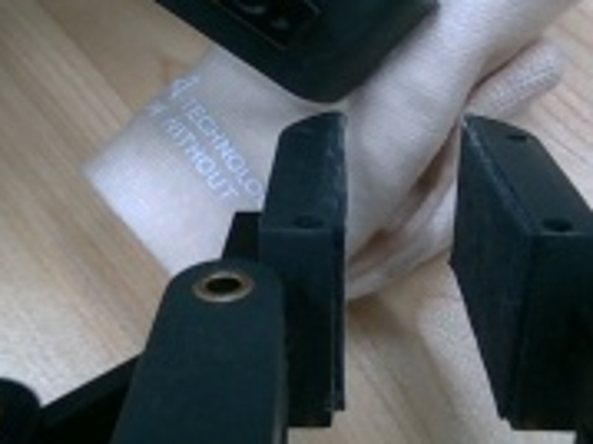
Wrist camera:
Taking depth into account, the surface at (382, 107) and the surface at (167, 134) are 3.0 cm apart.
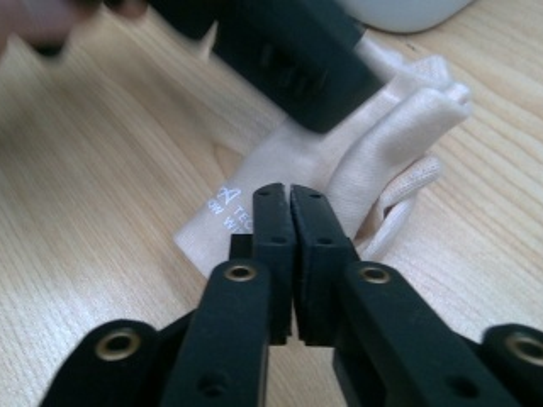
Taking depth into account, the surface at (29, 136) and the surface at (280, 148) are 11.3 cm apart.
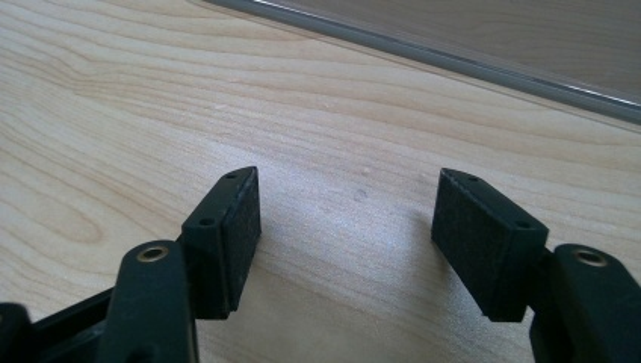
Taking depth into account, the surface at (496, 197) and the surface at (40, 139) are 15.7 cm apart.
